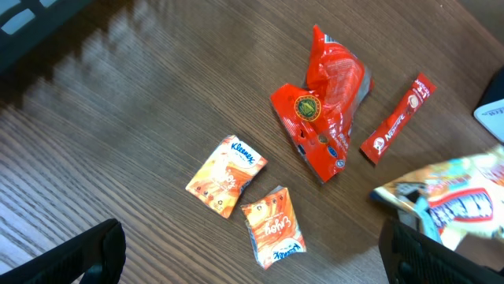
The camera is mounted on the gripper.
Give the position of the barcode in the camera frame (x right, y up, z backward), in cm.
(8.6, 11.3, -28.2)
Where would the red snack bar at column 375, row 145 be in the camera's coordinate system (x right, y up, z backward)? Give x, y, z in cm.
(15.5, -0.4, -32.1)
